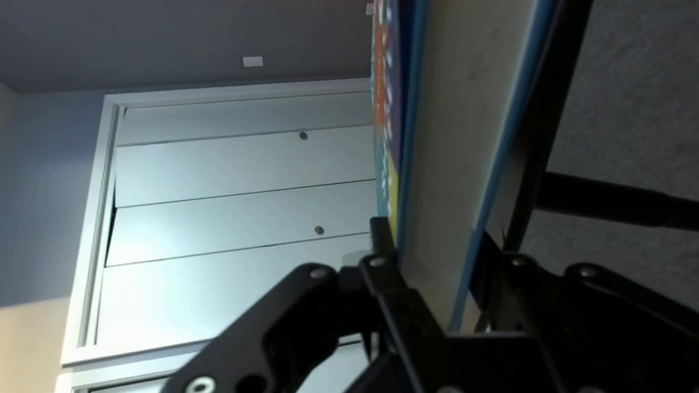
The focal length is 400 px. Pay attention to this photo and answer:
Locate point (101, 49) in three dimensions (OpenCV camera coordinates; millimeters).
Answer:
(-1389, -833, 2239)

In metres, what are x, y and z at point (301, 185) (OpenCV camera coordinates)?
(-0.293, -0.078, 2.399)

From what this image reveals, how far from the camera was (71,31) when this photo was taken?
209.1cm

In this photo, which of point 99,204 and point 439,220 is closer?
point 439,220

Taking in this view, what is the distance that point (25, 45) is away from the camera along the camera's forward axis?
2109 millimetres

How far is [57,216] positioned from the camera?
2.127m

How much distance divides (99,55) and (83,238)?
1047 millimetres

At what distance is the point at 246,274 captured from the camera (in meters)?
2.071

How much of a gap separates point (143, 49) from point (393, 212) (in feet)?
8.592

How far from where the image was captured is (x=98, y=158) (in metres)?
2.272

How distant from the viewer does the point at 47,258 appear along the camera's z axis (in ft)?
6.604

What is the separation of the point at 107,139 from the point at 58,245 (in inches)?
25.93

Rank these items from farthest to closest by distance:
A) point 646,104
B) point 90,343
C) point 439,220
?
point 90,343, point 646,104, point 439,220

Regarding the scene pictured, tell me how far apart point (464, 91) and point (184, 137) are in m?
2.610

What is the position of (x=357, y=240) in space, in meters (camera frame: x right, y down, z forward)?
(0.038, 0.237, 2.248)

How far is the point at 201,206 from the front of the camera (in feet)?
7.360

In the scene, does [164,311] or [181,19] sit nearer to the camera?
[164,311]

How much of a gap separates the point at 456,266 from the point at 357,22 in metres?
2.577

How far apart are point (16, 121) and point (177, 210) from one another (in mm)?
1148

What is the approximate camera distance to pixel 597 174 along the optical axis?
80.2cm

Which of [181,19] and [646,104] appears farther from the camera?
[181,19]

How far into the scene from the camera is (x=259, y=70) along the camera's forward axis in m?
2.670

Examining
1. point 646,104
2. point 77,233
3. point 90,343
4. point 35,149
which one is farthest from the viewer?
point 35,149
